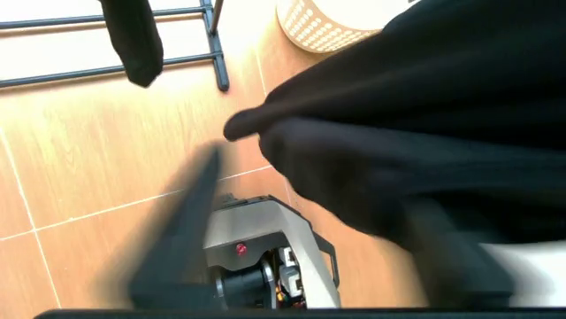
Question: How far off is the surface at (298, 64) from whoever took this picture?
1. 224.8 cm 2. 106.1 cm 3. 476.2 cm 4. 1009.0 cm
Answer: 2

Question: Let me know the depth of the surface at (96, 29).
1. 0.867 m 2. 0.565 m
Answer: 1

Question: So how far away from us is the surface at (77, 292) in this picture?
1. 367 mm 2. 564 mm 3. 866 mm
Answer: 3

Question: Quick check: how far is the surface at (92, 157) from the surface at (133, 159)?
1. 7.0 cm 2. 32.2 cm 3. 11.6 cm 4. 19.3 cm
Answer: 3

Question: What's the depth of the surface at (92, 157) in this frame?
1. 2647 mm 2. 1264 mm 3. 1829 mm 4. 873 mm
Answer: 4

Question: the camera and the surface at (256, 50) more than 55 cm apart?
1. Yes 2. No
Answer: 1

